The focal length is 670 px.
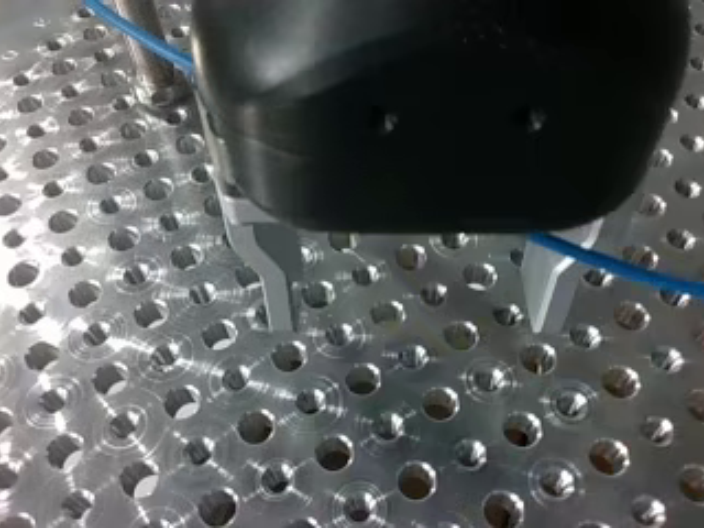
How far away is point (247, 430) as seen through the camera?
0.16 metres

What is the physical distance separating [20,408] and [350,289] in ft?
0.29

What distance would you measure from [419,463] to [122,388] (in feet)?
0.25

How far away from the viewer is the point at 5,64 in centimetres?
24.3

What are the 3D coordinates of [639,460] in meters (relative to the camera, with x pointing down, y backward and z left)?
(0.046, -0.153, -0.066)

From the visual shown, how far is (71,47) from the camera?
9.75 inches

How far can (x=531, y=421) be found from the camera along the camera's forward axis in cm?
16.0

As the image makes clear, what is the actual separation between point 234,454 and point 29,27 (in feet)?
0.62

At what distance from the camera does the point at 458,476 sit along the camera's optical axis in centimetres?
15.2

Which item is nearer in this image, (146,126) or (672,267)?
(672,267)

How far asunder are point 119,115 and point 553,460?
172 millimetres

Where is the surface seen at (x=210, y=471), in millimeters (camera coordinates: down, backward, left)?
(48, -155, 33)

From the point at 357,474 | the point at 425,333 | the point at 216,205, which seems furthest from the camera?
the point at 216,205

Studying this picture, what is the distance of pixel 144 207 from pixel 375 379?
0.292 ft

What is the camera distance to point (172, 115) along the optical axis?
22.6 cm

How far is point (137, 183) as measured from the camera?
20.8 centimetres

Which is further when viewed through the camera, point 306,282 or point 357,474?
point 306,282

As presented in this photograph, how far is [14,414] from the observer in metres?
0.17

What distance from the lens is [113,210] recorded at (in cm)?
20.2

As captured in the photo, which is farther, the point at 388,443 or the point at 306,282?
the point at 306,282

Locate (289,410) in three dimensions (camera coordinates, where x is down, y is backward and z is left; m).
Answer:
(0.036, -0.163, 0.015)

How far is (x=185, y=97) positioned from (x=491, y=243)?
0.12 metres

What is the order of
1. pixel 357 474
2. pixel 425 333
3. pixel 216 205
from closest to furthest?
pixel 357 474 < pixel 425 333 < pixel 216 205
